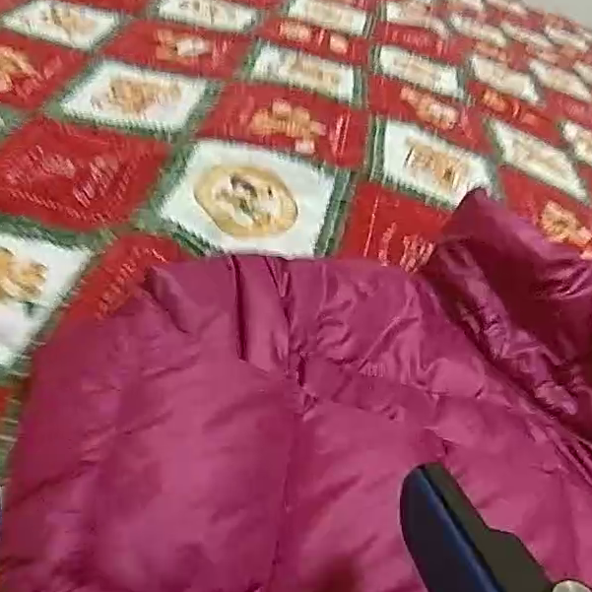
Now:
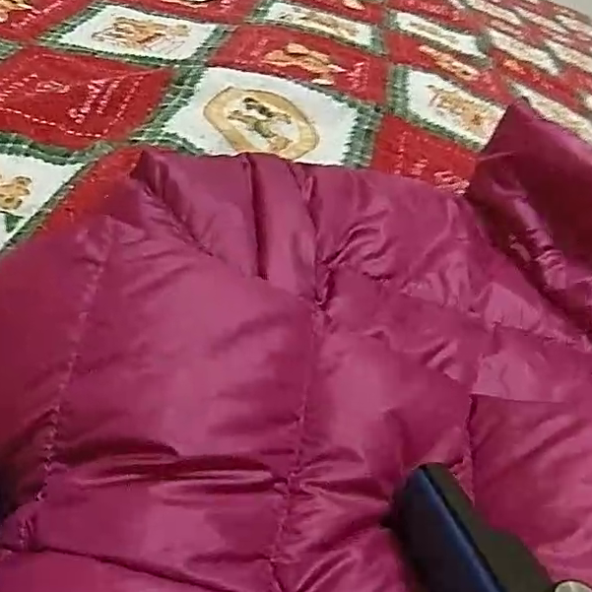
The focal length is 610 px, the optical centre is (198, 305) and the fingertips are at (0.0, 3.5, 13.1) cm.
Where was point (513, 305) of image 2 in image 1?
[458, 377]
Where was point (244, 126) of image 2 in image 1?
[231, 206]
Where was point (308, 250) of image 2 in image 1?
[282, 344]
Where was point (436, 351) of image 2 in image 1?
[390, 419]
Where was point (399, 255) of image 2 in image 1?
[359, 341]
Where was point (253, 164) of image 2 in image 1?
[237, 265]
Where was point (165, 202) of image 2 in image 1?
[166, 310]
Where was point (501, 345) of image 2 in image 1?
[445, 413]
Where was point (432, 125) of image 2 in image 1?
[405, 187]
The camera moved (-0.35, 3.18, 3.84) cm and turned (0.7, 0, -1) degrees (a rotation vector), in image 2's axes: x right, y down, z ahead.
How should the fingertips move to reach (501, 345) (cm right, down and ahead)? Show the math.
Match in image 1: (445, 413)
Lens distortion: too large to triangulate
Estimated depth ≈ 15.6 cm
Right of the camera ≈ 8.5 cm
Down from the camera ≈ 1.1 cm
Offset = (right, down, depth) - fingertips = (8.5, 1.1, 15.6) - (0.0, 3.5, 13.1) = (8.5, -2.4, 2.5) cm
Would closing now pinch that exact spot? no
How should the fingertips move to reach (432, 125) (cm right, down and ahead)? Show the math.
Match in image 1: (405, 187)
Lens distortion: too large to triangulate
Estimated depth ≈ 28.8 cm
Right of the camera ≈ 12.1 cm
Down from the camera ≈ -9.3 cm
Offset = (right, down, depth) - fingertips = (12.1, -9.3, 28.8) - (0.0, 3.5, 13.1) = (12.1, -12.8, 15.7) cm
Would closing now pinch that exact spot? no
